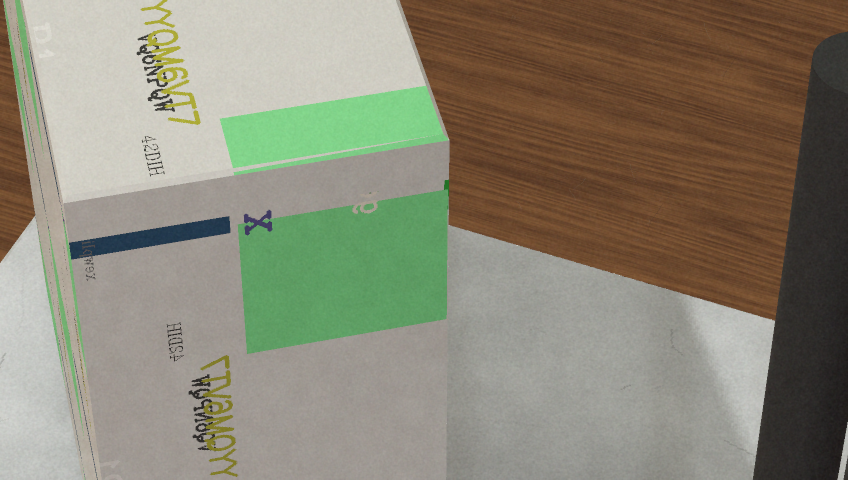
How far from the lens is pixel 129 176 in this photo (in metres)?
0.405

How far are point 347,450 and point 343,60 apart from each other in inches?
2.96

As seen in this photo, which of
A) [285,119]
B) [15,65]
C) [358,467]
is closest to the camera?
[285,119]

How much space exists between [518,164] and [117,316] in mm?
1363

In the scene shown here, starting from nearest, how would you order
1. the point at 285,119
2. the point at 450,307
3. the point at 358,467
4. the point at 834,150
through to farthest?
the point at 834,150 < the point at 285,119 < the point at 358,467 < the point at 450,307

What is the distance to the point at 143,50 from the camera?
42.6 centimetres

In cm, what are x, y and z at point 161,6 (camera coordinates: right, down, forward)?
(-4.4, -3.9, 43.4)

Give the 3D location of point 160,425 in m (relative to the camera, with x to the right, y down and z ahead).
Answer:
(-0.045, 0.032, 0.443)

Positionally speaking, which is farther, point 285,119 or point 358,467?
point 358,467

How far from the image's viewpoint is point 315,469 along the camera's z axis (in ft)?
1.514

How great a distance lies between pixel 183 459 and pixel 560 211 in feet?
4.278

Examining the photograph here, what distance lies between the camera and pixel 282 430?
45.2cm

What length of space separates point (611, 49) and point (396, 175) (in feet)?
4.789

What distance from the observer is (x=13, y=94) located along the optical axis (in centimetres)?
182.9

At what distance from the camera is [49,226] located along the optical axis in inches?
20.27

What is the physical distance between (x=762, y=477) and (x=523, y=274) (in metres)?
0.376

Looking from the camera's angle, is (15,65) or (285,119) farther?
(15,65)

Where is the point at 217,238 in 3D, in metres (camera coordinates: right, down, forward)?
(-0.033, 0.000, 0.415)

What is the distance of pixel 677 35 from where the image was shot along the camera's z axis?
1.873 metres

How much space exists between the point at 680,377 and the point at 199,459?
0.208 meters

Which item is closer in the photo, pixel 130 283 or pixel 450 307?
pixel 130 283

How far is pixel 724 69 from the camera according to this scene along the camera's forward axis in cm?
184.7

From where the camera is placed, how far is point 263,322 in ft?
1.416
